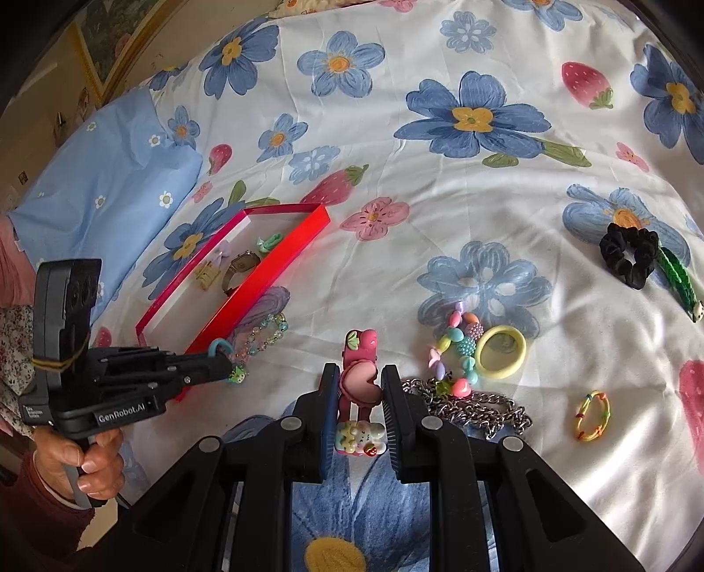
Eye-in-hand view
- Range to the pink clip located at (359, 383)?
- 10.8 centimetres
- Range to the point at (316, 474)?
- 6.2 centimetres
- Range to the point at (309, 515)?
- 12.1 centimetres
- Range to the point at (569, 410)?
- 11.6 centimetres
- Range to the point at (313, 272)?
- 28.0 centimetres
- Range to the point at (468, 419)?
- 13.7 centimetres
